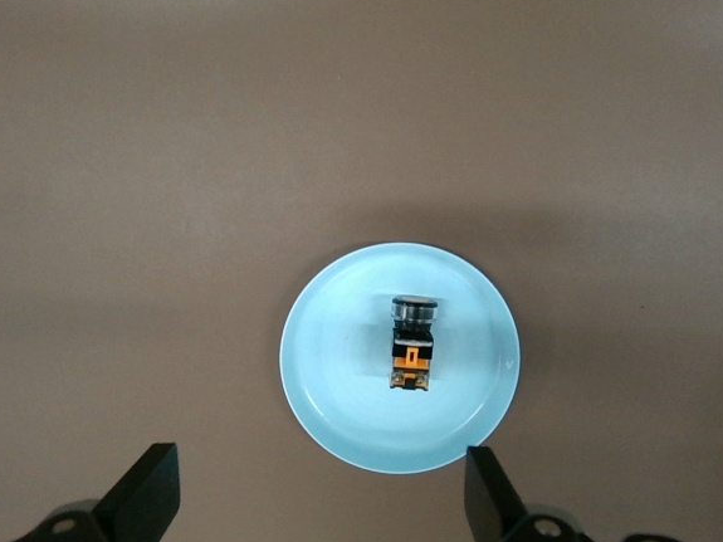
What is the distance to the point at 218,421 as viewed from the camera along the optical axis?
0.40 metres

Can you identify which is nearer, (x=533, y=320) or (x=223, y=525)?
(x=533, y=320)

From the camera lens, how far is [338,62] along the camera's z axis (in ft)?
1.21

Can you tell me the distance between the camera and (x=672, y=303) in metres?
0.38

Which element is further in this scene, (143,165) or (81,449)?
(81,449)

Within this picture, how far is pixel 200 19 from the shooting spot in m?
0.37

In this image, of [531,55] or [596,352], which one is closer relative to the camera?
[531,55]

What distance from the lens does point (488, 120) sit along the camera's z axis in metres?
0.37

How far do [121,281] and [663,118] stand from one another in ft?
1.44

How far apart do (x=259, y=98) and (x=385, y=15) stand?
111 millimetres

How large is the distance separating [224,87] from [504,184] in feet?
0.74

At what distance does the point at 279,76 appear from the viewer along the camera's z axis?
37.1 centimetres

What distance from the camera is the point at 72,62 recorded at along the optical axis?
1.222 feet

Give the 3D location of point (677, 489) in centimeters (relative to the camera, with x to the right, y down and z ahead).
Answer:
(26.3, 18.2, 40.1)

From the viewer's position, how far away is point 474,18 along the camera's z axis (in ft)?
1.19

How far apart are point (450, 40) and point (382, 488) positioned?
14.17 inches

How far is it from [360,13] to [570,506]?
42.9 cm

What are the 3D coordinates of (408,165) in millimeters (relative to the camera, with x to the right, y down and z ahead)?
(35, -80, 376)

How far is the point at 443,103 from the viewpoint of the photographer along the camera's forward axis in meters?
0.37

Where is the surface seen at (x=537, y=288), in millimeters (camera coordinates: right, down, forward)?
(138, 14, 385)

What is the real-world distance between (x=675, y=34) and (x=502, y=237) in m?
0.19
